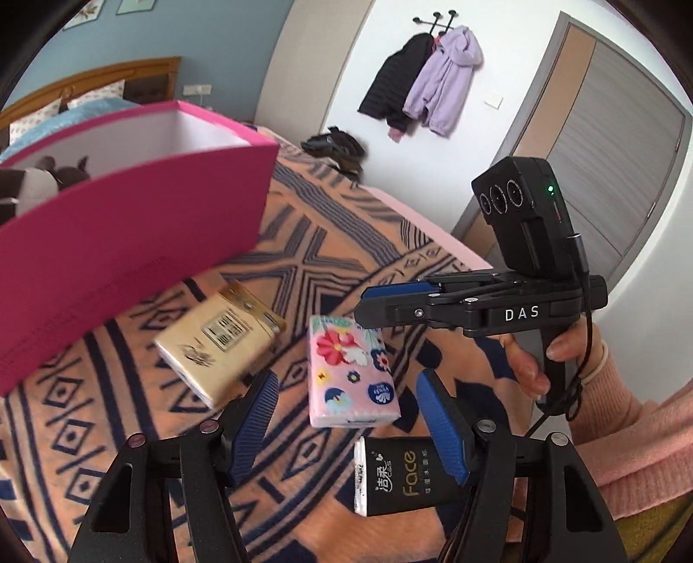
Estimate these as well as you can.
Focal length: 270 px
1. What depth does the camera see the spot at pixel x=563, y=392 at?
6.4 inches
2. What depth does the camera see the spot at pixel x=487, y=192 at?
6.7 inches
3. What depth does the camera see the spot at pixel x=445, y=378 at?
8.3 inches
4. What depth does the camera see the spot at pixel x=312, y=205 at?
13.2 inches
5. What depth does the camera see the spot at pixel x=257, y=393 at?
3.6 inches
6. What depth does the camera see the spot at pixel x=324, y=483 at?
5.0 inches
